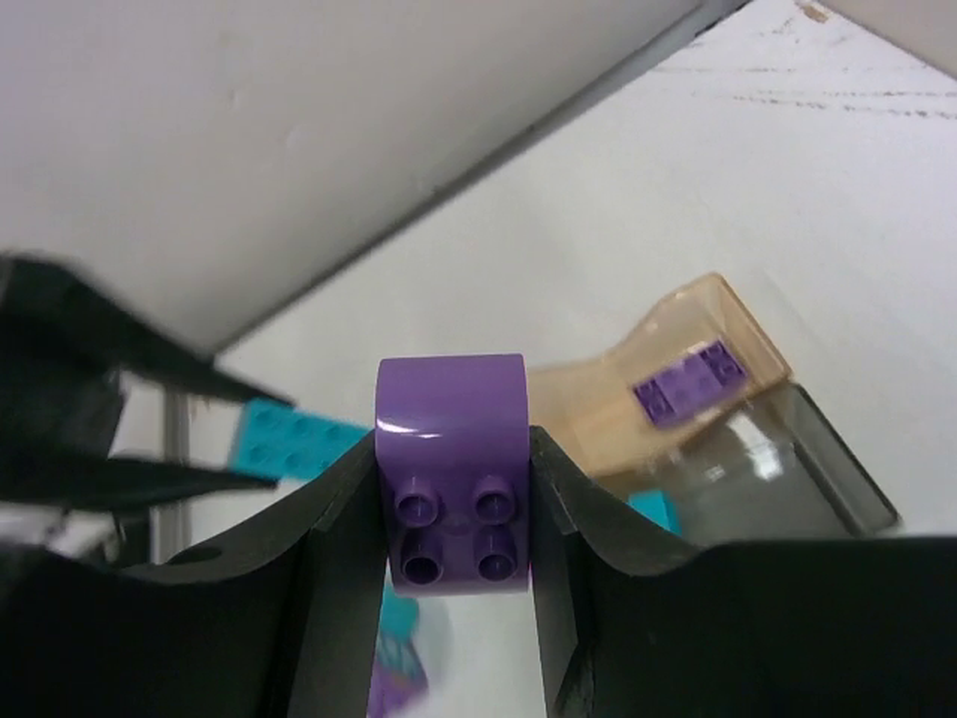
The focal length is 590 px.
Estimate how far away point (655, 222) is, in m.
0.454
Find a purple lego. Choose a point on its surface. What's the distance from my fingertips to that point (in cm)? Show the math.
Where the fingertips would meet: pixel (460, 440), depth: about 14.9 cm
Purple lego: pixel (450, 412), depth: about 11.9 cm
Ahead = object depth - fingertip depth = 11.9 - 14.9 = -3.0 cm
Right of the fingertips: about -0.1 cm
Down from the fingertips: about -0.9 cm
Straight-line distance = sqrt(ahead^2 + right^2 + down^2) = sqrt((-3.0)^2 + (-0.1)^2 + (-0.9)^2) = 3.1 cm
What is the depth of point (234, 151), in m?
0.558
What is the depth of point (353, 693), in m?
0.095
